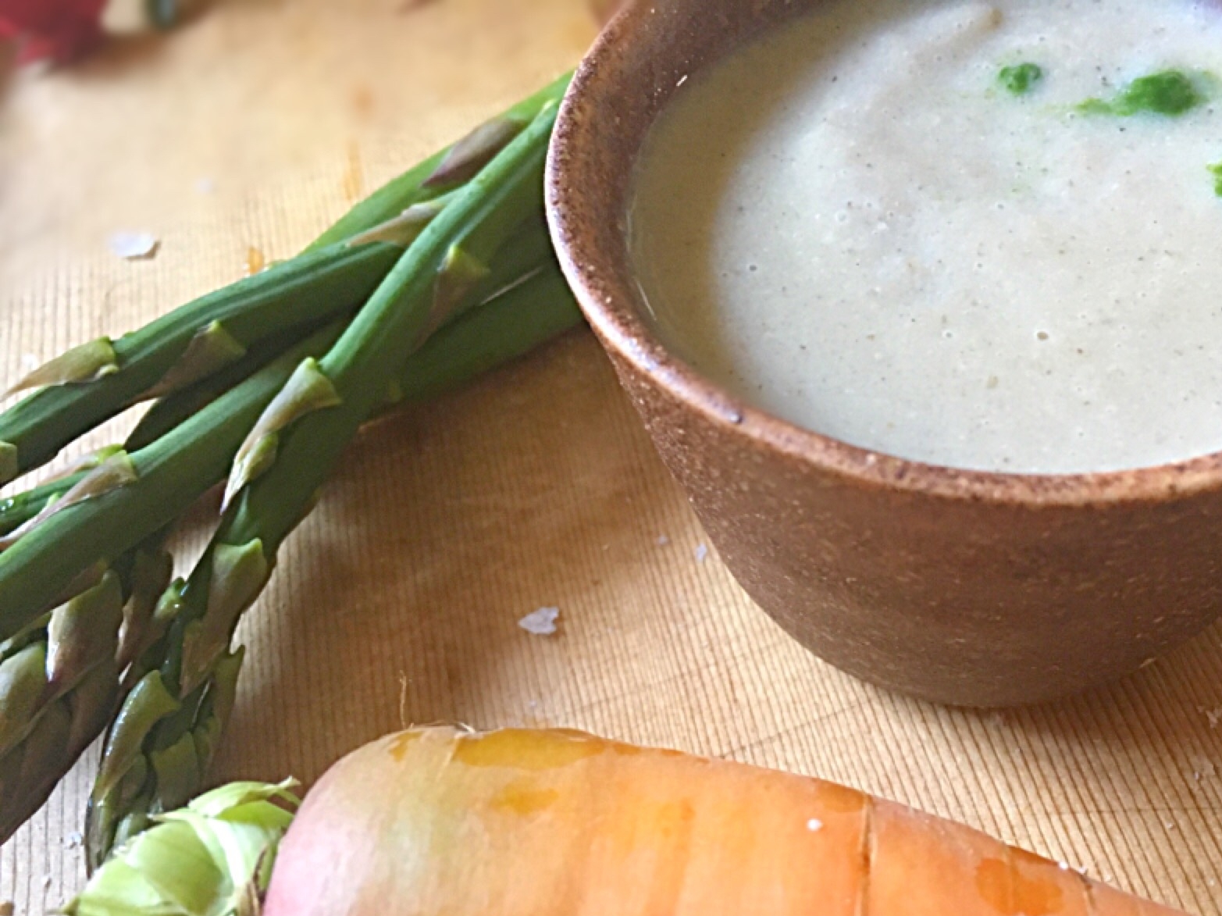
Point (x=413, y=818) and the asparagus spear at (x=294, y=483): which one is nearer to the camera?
point (x=413, y=818)
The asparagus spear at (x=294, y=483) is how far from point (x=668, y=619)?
~5.3 cm
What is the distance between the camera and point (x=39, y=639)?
~23.0 cm
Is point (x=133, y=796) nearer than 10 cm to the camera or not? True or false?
false
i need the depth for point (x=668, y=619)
~24.9 cm
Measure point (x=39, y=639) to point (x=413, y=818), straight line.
~6.3 cm
